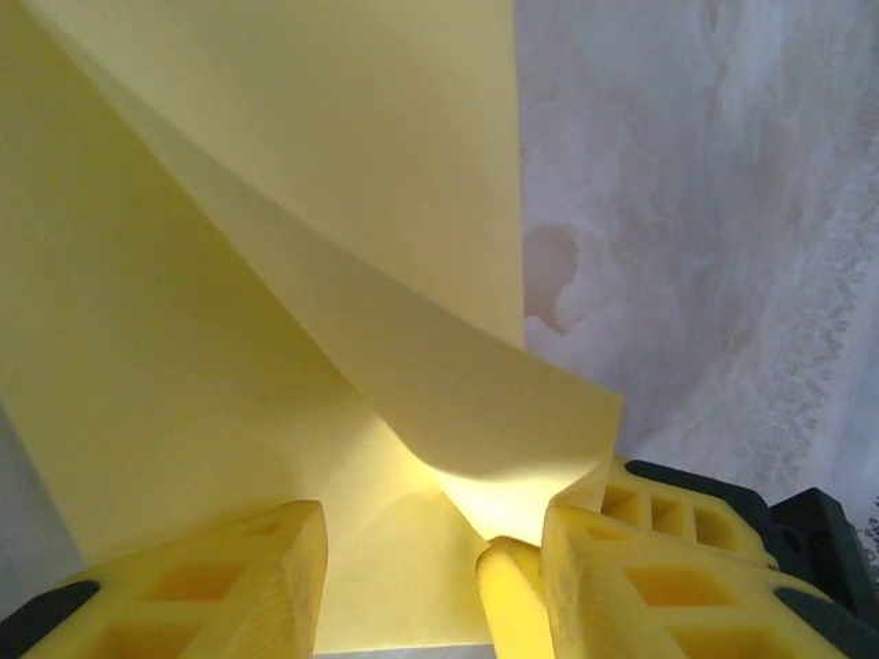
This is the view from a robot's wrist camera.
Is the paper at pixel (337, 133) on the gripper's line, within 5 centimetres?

No.

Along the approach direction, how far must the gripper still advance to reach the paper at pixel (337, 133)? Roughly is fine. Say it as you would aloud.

Two centimetres.

